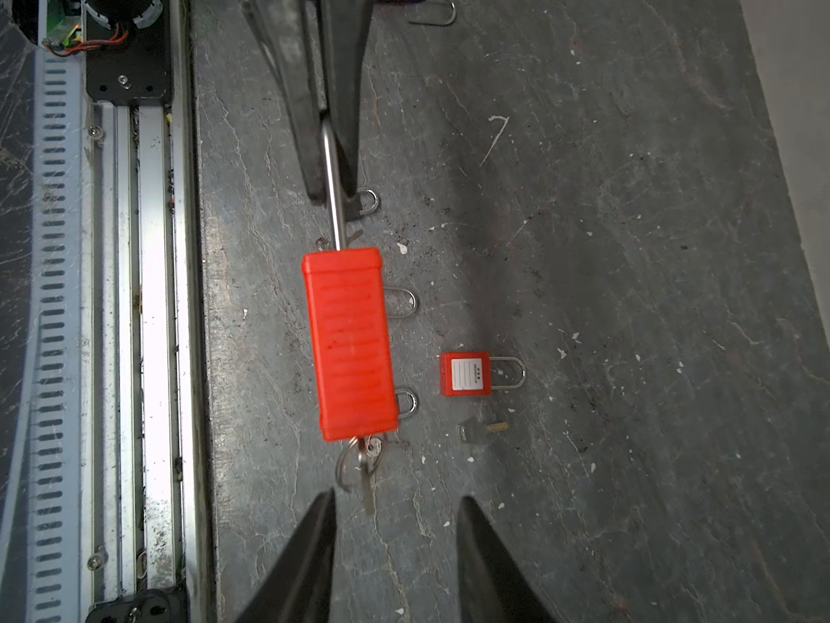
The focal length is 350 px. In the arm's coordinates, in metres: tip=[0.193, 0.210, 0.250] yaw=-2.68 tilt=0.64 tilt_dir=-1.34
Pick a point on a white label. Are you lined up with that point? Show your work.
White label: at (468, 368)
Spot straight below the gripper: (350, 410)
Error right in the picture ≈ 0.110 m
Error up in the picture ≈ 0.036 m
Picture right, in the arm's axes = (cos(yaw), sin(yaw)) = (cos(-2.68), sin(-2.68)) = (-0.895, -0.445)
Picture up, in the arm's axes = (-sin(yaw), cos(yaw)) = (0.445, -0.895)
Move = error right × picture right + error up × picture up = 0.110 × (-0.895, -0.445) + 0.036 × (0.445, -0.895) = (-0.082, -0.081) m
New position = tip + move = (0.193, 0.210) + (-0.082, -0.081) = (0.111, 0.129) m
Distance to move = √((-0.082)² + (-0.081)²) = 0.115 m
Lined up (within 0.02 m)? 0.115 ≥ 0.02, so no
